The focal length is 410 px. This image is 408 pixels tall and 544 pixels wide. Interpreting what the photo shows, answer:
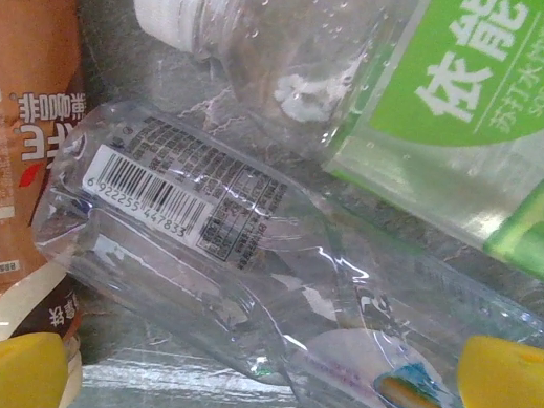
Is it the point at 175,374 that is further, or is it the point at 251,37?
the point at 175,374

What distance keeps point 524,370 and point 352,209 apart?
0.078m

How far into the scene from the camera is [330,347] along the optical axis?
9.9 cm

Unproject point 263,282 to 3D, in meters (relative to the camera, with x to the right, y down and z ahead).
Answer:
(-0.002, 0.018, 0.096)

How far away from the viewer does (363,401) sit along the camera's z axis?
10.2 cm

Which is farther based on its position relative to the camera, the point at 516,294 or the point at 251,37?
the point at 516,294

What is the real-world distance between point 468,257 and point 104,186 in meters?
0.121

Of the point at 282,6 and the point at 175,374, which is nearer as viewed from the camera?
the point at 282,6

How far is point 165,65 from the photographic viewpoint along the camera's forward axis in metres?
0.143

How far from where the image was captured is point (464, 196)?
0.088m

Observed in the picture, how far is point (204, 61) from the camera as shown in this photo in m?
0.141

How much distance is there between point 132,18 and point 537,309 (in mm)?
175

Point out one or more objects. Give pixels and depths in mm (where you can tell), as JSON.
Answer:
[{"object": "green-label bottle", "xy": [487, 87], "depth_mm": 81}, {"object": "clear bottle", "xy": [194, 224]}]

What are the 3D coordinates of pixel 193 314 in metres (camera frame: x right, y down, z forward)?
(-0.020, 0.028, 0.103)

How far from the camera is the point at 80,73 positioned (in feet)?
0.408

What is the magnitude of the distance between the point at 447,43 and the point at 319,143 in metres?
0.032

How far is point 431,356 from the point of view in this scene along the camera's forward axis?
3.94 inches

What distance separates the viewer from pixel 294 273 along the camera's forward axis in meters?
0.096
